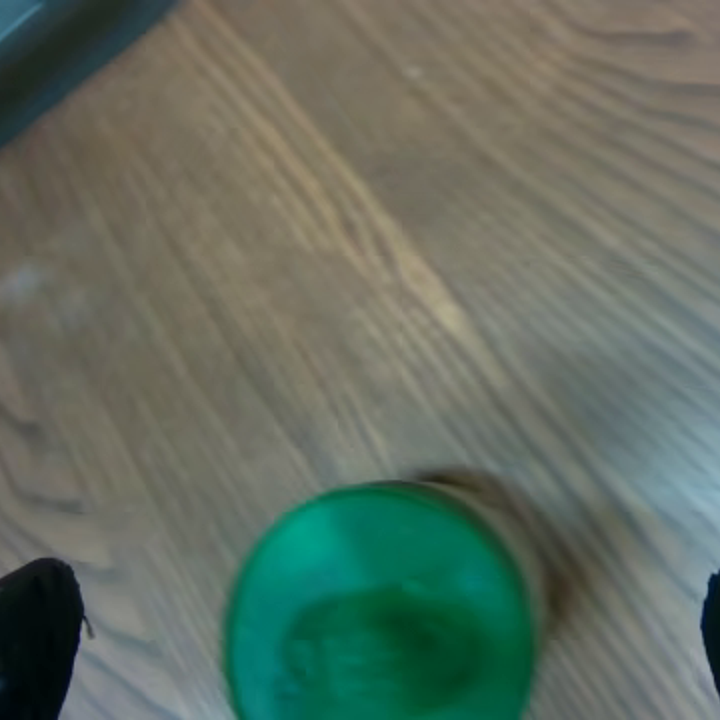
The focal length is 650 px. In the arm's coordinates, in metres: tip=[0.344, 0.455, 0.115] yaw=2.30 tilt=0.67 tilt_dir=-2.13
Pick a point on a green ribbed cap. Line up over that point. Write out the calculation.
Green ribbed cap: pixel (383, 623)
Spot straight below the gripper: (435, 568)
Gap right in the picture ≈ -0.011 m
Gap up in the picture ≈ -0.011 m
Picture right, in the arm's axes = (cos(yaw), sin(yaw)) = (cos(2.30), sin(2.30)) = (-0.666, 0.746)
Picture up, in the arm's axes = (-sin(yaw), cos(yaw)) = (-0.746, -0.666)
Move = gap right · picture right + gap up · picture up = -0.011 · (-0.666, 0.746) + (-0.011) · (-0.746, -0.666) = (0.016, -0.001) m
New position = tip + move = (0.344, 0.455) + (0.016, -0.001) = (0.360, 0.454) m
Distance to move = √(0.016² + (-0.001)²) = 0.016 m
Lined up before moving (within 0.02 m)? 0.016 < 0.02, so yes
